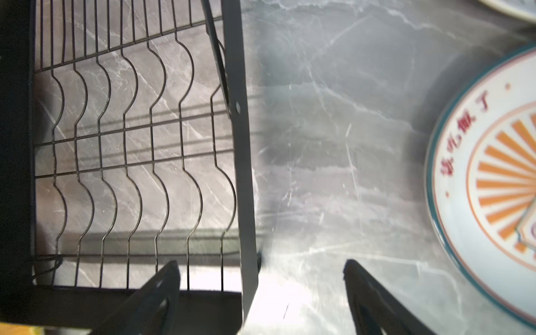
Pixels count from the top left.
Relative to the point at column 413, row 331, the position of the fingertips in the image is higher.
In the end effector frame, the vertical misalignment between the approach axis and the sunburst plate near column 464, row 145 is 3.1 centimeters up.
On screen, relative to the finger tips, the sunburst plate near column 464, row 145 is higher.
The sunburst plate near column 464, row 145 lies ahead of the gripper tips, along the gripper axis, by 8.4 centimeters.
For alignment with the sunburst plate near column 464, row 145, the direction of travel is right.
